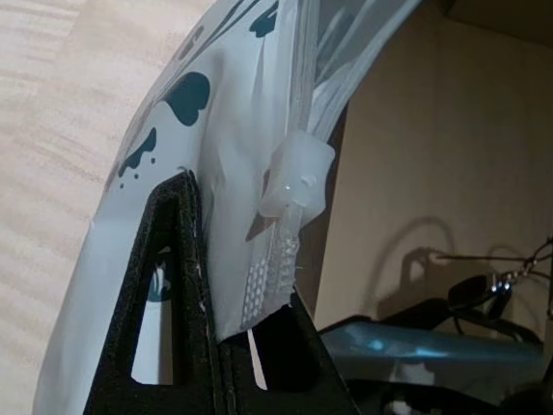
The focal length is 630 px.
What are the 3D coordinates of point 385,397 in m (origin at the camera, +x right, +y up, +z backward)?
(0.129, -0.234, -0.815)

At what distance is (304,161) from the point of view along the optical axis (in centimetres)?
9.6

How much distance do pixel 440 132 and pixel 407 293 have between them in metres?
0.384

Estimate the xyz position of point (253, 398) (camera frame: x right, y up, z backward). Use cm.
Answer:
(-0.3, -2.4, -8.0)

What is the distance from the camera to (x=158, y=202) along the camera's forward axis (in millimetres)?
111

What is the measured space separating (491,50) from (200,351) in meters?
1.558

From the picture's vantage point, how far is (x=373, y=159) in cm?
126.9

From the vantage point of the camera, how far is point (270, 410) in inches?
3.09

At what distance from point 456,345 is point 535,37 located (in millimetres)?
934

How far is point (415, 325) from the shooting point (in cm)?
84.4

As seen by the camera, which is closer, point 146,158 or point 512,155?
point 146,158

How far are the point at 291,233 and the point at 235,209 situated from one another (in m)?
0.016

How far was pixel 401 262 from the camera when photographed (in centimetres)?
116.7

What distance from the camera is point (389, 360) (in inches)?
30.87

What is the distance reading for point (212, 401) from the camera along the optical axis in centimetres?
7.8

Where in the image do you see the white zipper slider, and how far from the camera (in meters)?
(297, 179), 0.094 meters

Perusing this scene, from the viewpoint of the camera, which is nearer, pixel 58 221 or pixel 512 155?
pixel 58 221

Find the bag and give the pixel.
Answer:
(238, 82)

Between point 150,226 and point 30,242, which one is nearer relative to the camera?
point 150,226
